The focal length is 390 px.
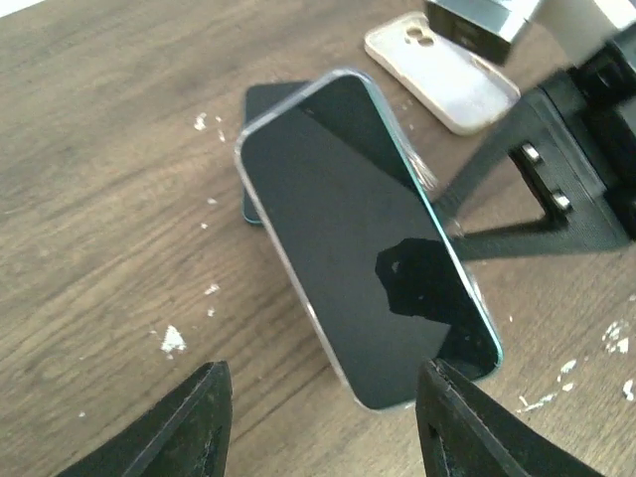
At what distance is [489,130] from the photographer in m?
0.34

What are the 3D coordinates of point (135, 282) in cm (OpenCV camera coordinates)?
(-13.5, 3.0, 28.0)

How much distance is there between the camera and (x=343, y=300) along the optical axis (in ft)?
0.61

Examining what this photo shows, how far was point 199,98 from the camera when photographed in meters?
0.37

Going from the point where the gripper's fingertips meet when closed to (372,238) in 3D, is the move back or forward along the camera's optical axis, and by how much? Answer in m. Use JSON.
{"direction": "forward", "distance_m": 0.082}

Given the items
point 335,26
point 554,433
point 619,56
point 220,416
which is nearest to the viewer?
point 220,416

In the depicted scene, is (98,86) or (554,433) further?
(98,86)

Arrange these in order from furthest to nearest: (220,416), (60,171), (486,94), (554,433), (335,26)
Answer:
(335,26)
(486,94)
(60,171)
(554,433)
(220,416)

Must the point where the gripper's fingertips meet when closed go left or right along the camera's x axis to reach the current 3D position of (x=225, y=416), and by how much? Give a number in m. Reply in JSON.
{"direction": "left", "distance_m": 0.025}

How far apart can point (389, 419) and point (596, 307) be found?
6.50 inches

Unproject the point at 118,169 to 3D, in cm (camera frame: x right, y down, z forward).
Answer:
(-17.3, -6.2, 32.9)

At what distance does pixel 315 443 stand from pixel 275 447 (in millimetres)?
24

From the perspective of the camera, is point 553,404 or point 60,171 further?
point 60,171

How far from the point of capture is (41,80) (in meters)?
0.38

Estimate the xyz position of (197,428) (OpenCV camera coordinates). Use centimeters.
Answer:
(-2.5, 3.8, 7.8)

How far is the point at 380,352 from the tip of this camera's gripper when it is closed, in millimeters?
92

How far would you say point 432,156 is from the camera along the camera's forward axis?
1.082 feet

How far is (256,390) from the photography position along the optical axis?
0.806ft

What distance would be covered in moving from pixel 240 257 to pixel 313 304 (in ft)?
0.37

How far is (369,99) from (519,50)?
0.31m

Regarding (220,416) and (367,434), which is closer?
(220,416)

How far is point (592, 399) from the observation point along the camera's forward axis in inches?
9.45

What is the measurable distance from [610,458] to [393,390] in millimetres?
154

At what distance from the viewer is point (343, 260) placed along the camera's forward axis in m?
0.18

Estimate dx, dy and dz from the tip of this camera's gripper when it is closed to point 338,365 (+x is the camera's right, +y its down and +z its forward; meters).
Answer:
(0.007, 0.025, 0.095)

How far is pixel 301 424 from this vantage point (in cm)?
23.6

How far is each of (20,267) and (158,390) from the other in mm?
148
